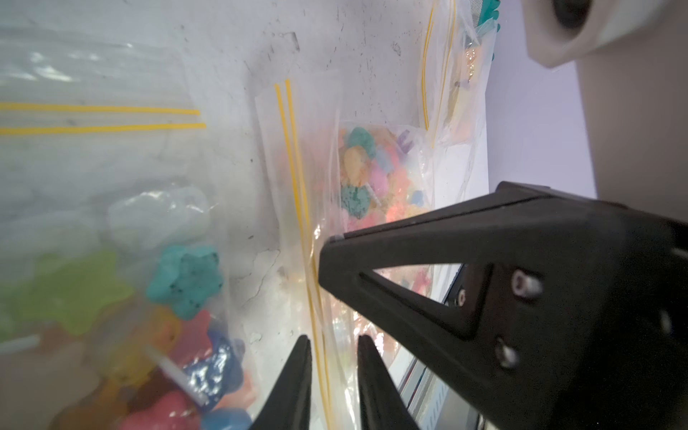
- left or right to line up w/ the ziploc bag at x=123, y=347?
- Should be left.
